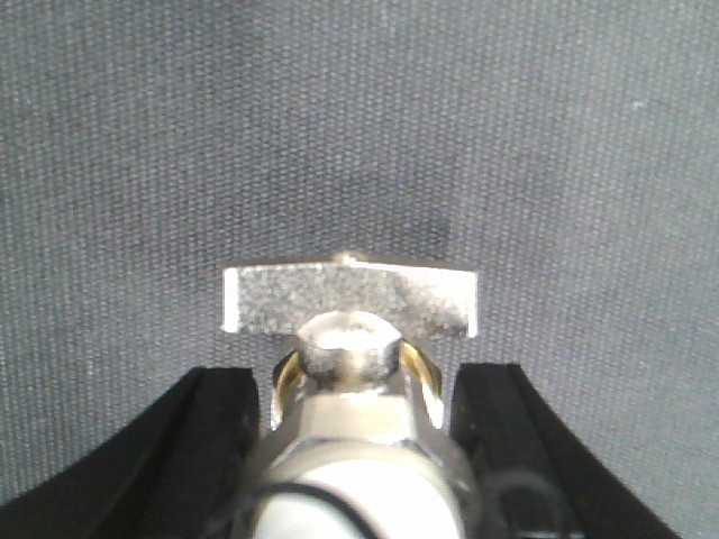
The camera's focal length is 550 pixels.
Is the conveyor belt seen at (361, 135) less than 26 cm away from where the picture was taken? yes
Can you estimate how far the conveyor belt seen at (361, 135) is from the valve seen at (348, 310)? about 6.0 cm
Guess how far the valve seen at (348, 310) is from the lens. about 9.8 cm
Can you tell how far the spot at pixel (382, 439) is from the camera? about 8.2 cm
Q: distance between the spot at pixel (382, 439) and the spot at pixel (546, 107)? about 9.7 cm
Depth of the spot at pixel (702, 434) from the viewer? about 16.0 cm
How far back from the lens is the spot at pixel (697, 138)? about 14.0 cm
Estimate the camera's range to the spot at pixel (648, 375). about 15.6 cm
